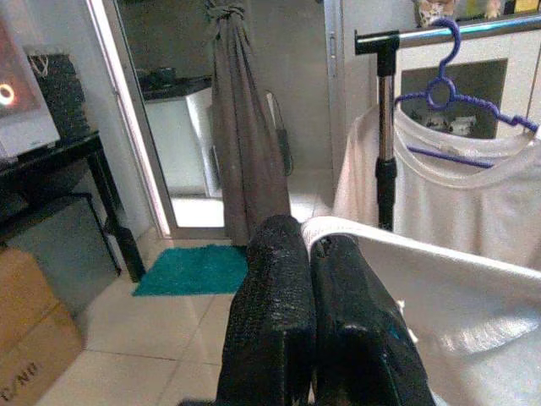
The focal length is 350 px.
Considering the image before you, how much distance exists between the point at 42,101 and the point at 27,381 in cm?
84.4

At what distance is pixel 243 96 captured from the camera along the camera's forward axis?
1209 millimetres

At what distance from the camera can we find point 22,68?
3.397ft

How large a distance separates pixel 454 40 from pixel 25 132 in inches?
45.92

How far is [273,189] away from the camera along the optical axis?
132.9 cm

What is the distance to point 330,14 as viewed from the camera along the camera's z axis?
115.6 cm

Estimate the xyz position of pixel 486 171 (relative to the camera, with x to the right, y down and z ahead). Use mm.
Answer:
(258, -38, 413)

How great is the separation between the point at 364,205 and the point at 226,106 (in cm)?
82.5

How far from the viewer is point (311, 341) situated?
2.37 inches

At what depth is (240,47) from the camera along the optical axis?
45.29 inches

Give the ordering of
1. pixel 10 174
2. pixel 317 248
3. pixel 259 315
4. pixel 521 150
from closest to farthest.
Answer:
pixel 259 315 → pixel 317 248 → pixel 521 150 → pixel 10 174

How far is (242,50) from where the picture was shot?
3.780 ft

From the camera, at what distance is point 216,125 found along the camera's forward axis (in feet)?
4.19

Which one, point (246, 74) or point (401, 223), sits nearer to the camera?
point (401, 223)

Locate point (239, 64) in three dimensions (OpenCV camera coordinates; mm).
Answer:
(-115, -470, 1171)

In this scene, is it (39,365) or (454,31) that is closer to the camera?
(454,31)

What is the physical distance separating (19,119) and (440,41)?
114.7 cm

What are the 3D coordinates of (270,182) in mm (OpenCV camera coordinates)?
(-12, -77, 1314)

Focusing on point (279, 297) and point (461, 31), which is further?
point (461, 31)

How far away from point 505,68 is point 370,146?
1.877 feet

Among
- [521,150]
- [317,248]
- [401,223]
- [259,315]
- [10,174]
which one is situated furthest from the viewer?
[10,174]

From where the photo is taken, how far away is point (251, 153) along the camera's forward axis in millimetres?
1278
